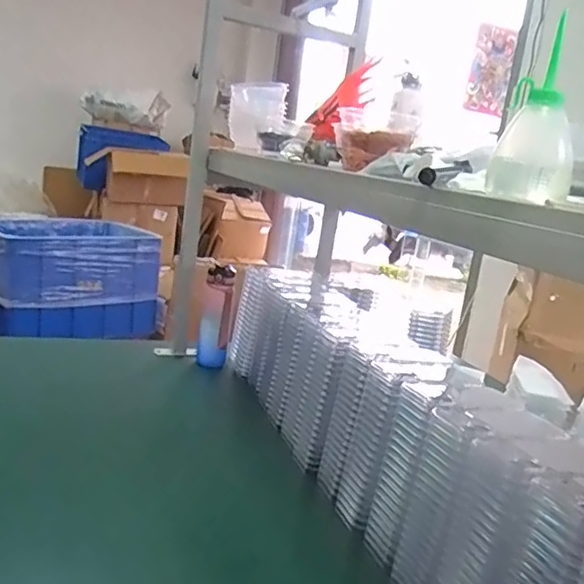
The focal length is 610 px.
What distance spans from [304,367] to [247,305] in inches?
12.07

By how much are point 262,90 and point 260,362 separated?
54.2 cm

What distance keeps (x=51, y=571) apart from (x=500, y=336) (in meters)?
1.759

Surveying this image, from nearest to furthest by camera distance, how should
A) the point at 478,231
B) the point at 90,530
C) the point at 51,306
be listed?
the point at 90,530 → the point at 478,231 → the point at 51,306

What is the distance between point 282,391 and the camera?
1072mm

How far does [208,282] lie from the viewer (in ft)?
4.272

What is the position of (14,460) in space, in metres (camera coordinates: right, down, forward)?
(-0.360, 0.219, 0.793)

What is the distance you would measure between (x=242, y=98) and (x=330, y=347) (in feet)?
1.823

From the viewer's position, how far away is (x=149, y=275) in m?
2.396

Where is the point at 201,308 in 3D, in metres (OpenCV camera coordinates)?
(-0.203, 0.038, 1.366)

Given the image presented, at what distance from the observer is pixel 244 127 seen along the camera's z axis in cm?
123.6

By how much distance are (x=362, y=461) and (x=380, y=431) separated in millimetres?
69

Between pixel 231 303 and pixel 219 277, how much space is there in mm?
61

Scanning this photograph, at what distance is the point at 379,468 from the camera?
0.799m

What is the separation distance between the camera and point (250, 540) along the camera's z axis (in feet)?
2.602

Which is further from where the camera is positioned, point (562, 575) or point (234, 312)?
point (234, 312)

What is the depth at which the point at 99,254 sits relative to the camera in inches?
90.10

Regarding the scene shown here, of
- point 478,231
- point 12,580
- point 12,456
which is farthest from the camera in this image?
point 478,231

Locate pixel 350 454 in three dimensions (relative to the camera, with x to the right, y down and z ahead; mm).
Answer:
(83, 231, 869)

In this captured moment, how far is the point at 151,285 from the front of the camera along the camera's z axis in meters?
2.384

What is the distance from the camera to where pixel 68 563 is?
2.155 feet

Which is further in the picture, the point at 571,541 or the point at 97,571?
the point at 97,571

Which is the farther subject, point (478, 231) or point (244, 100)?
point (478, 231)
